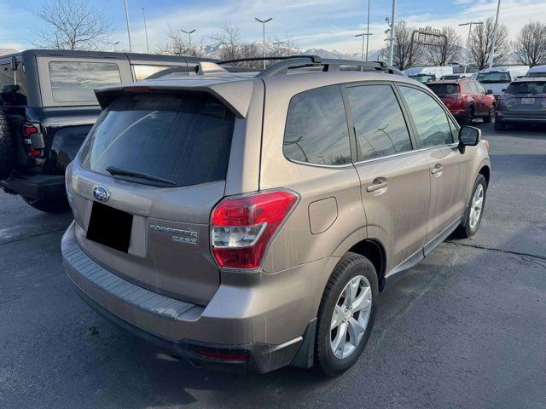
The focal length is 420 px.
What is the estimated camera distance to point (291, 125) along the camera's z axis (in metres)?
2.17

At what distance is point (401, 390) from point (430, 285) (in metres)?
1.47

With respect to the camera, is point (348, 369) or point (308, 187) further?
point (348, 369)

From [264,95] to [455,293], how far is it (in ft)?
8.30

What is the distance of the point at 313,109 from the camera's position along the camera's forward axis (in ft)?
7.70

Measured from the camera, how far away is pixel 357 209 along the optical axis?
239 centimetres

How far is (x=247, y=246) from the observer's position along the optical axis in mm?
1903

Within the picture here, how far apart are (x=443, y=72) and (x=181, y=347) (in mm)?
38300

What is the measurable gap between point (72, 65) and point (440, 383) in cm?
521

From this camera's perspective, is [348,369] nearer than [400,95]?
Yes

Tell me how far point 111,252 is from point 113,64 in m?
4.17

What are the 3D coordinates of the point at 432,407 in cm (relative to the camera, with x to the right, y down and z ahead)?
(88, 112, 233)

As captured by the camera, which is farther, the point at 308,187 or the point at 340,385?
the point at 340,385

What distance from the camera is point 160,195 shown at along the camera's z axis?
2.05 meters

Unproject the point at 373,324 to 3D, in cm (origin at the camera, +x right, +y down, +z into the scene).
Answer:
(67, 80, 282)

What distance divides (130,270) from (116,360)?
2.82 feet

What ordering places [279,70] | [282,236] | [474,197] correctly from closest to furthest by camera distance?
[282,236], [279,70], [474,197]

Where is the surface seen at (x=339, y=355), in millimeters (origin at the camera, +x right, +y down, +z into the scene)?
(396, 896, 2510)

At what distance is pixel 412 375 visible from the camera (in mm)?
2592

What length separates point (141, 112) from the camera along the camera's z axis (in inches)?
97.0

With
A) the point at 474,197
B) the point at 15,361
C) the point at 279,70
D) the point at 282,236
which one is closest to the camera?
the point at 282,236

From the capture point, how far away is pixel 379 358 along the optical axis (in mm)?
2758

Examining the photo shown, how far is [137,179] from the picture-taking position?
7.32ft
